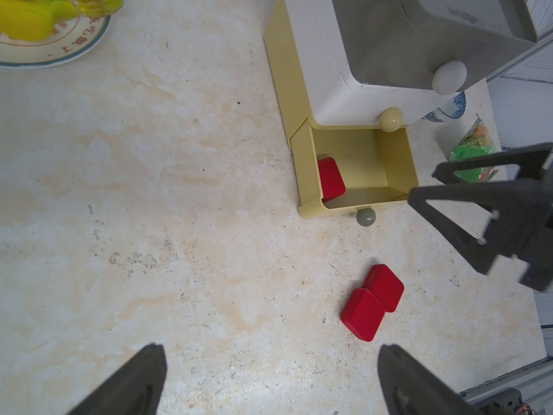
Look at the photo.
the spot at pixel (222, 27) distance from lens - 0.36 m
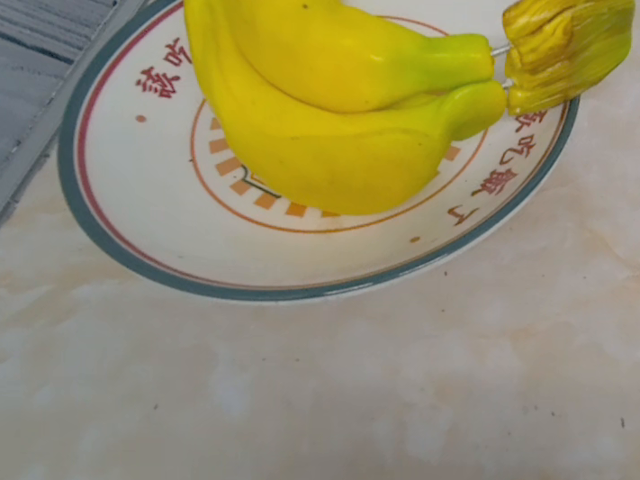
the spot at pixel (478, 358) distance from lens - 0.19 m
